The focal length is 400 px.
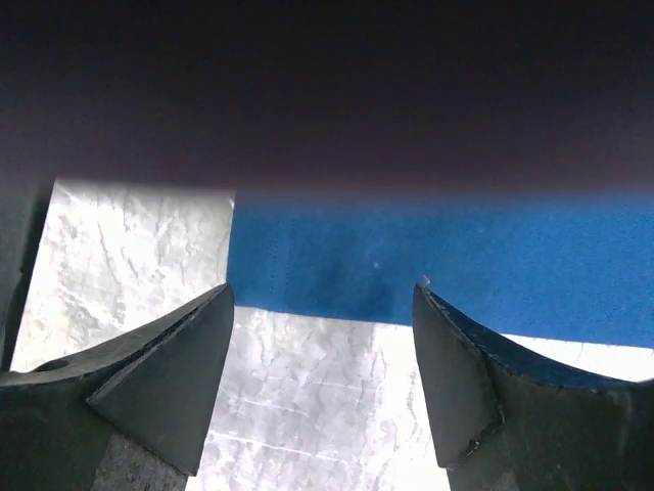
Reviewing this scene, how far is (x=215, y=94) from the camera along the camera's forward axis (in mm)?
159

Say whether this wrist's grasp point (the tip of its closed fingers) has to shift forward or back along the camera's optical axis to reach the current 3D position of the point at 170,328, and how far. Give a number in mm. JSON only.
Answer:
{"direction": "back", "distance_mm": 50}

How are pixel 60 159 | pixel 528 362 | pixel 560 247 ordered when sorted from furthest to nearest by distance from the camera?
pixel 560 247, pixel 60 159, pixel 528 362

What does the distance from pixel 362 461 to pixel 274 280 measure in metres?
0.109

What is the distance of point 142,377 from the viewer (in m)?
0.080

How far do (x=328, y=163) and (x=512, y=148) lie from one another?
0.257 feet

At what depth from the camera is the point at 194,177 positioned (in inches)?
6.56

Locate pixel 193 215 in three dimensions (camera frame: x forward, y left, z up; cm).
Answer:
(17.1, 6.0, 1.2)

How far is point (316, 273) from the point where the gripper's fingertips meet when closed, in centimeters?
3.1

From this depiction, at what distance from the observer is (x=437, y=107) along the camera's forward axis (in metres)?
0.164

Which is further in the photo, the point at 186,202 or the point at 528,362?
the point at 186,202

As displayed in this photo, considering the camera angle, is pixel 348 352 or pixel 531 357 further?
pixel 348 352

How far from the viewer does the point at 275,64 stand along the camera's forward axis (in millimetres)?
157

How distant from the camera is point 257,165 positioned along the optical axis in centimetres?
16.7

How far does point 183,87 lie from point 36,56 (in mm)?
55

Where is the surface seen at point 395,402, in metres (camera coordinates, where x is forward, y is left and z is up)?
(0.199, -0.030, -0.079)

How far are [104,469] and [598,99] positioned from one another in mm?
203

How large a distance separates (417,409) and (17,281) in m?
0.194

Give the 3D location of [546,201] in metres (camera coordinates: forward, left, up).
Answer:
(0.177, -0.094, 0.019)

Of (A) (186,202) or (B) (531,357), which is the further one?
(A) (186,202)

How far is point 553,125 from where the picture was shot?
16.8 cm

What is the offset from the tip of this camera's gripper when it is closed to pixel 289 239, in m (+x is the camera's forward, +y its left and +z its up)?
(0.026, 0.014, 0.020)

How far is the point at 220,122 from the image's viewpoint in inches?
6.36

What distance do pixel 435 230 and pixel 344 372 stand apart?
0.264ft

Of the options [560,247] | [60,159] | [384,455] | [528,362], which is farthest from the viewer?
[384,455]

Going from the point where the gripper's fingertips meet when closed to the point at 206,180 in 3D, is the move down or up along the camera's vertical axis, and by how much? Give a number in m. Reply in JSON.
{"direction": "up", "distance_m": 0.045}

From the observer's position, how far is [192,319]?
0.107 m
